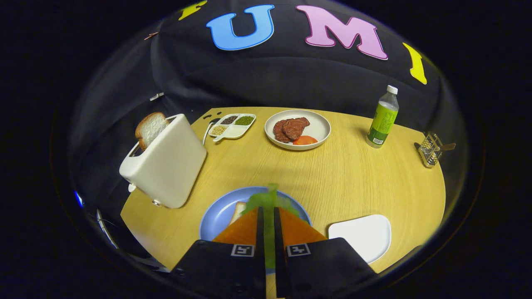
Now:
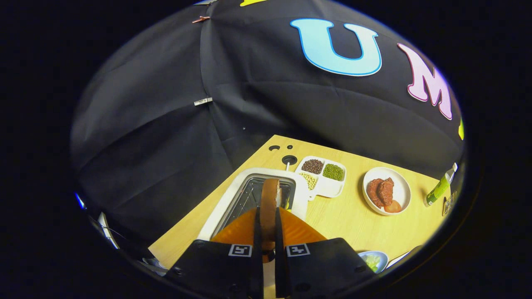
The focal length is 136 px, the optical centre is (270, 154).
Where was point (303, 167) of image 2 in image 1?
[221, 123]
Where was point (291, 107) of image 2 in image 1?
[216, 84]
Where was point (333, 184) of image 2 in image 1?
[240, 128]
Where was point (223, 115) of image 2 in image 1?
[174, 103]
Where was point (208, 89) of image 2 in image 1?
[159, 86]
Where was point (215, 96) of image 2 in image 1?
[165, 90]
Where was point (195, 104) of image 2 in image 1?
[150, 99]
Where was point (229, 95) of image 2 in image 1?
[175, 87]
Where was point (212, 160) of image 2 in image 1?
hidden
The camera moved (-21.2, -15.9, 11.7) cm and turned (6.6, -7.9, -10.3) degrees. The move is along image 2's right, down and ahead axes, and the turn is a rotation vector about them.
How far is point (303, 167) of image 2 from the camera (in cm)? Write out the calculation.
Match in image 1: (221, 123)
Lens distortion: too large to triangulate
Depth by eye ≈ 43.3 cm
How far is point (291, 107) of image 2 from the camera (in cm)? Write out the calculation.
Match in image 1: (216, 84)
Lens distortion: too large to triangulate
Depth by eye ≈ 53.8 cm
